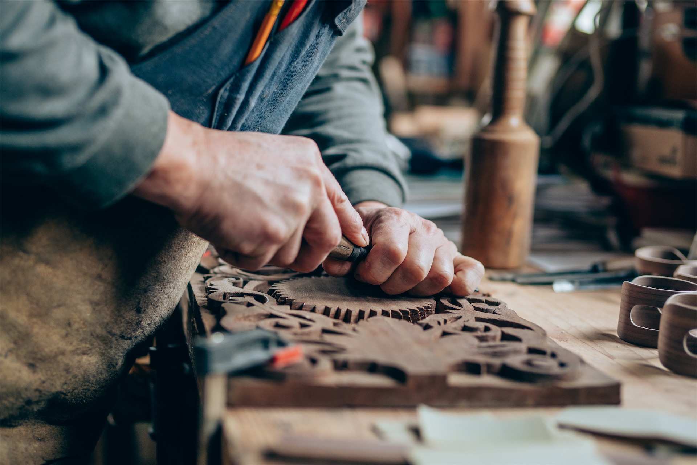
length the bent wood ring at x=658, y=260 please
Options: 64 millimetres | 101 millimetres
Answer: 64 millimetres
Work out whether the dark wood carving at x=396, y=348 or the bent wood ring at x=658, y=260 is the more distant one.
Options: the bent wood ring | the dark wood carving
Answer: the bent wood ring
